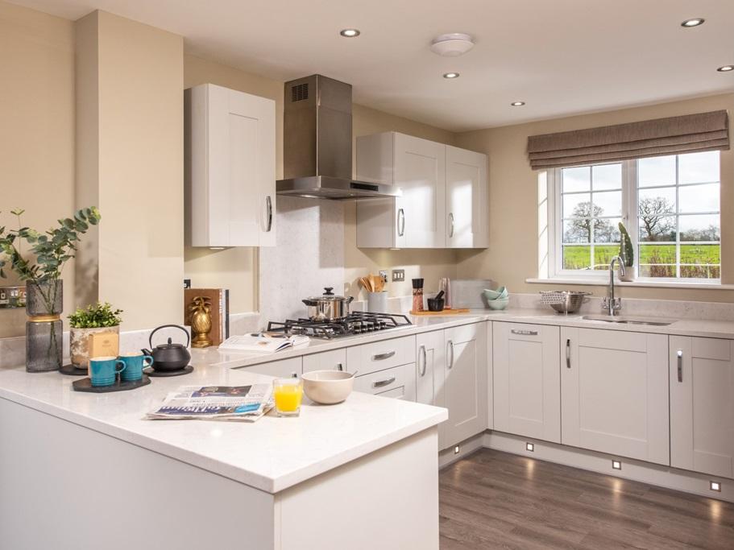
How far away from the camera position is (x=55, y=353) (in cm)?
228

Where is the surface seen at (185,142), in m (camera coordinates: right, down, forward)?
(-0.90, -0.66, 2.91)

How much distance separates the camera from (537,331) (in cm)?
401

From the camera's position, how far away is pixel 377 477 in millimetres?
1489

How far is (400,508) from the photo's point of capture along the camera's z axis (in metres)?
1.57

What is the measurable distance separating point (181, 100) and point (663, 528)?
126 inches

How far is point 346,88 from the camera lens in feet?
11.9

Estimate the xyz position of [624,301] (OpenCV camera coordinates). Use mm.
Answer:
(1870, 193, 4295)

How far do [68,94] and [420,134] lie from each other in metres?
2.77

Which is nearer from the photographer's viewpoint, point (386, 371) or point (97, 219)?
point (97, 219)

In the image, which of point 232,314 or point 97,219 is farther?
point 232,314

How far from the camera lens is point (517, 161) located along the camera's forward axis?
480 centimetres

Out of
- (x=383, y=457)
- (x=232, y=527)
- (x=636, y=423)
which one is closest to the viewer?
(x=232, y=527)

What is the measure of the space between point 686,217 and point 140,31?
12.0 ft

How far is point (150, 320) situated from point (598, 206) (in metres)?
3.43

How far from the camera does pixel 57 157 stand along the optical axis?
2563 millimetres

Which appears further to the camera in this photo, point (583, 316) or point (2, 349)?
point (583, 316)

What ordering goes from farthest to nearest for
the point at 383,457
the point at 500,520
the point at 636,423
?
the point at 636,423
the point at 500,520
the point at 383,457

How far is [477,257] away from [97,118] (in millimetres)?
3350

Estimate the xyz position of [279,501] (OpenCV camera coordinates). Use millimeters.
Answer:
(-181, 467, 1214)

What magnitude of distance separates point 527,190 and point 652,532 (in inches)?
105

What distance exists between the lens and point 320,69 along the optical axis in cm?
336

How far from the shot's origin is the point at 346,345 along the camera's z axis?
10.1 feet
